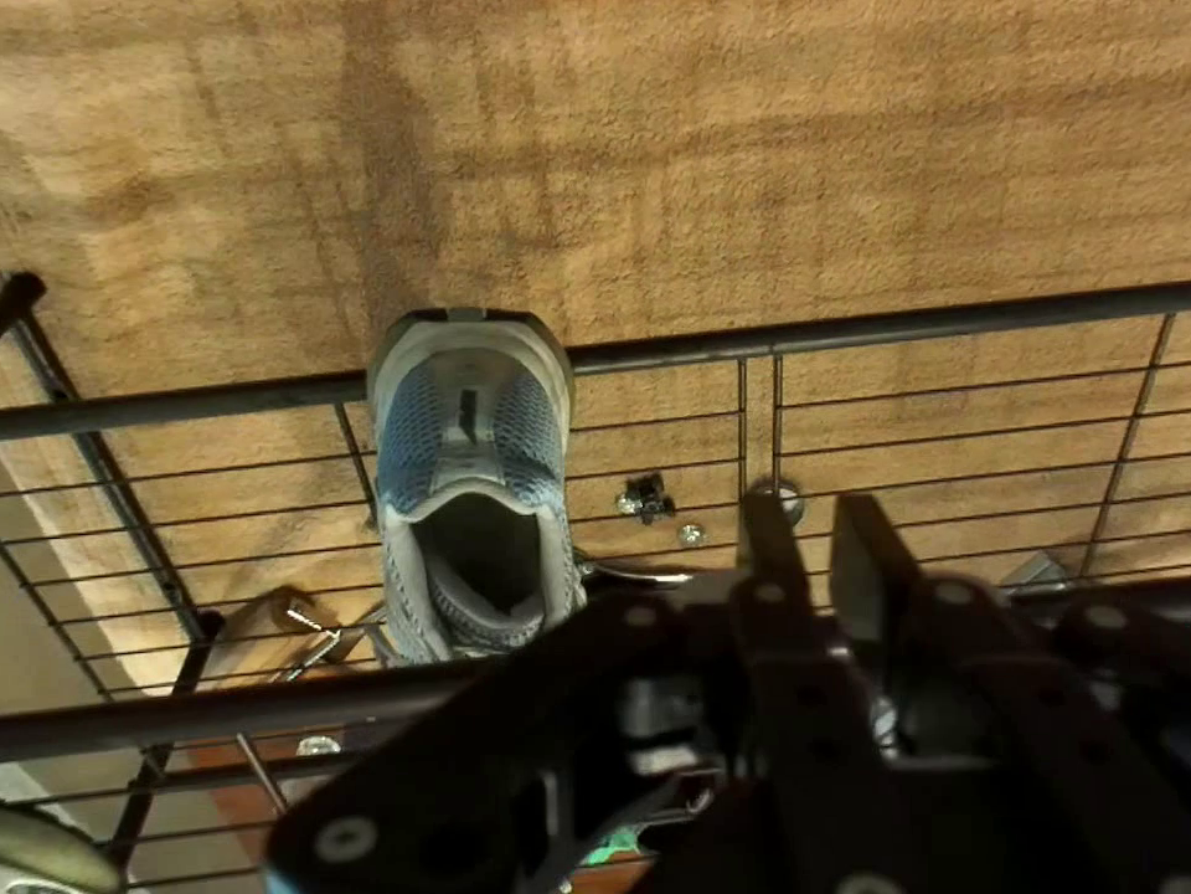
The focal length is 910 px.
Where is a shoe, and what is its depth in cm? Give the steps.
Pixel: (470, 380)
Edges: (377, 489), (564, 478)
Size in the image = √((564 − 377)² + (489 − 478)²) = 187 px
Real size ≈ 6.9 cm
Depth = focal length × real size ÷ size in the image = 910 × 6.9 ÷ 187 = 33.6 cm
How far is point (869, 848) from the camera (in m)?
0.07
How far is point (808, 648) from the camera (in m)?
0.11
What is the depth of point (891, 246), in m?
0.53
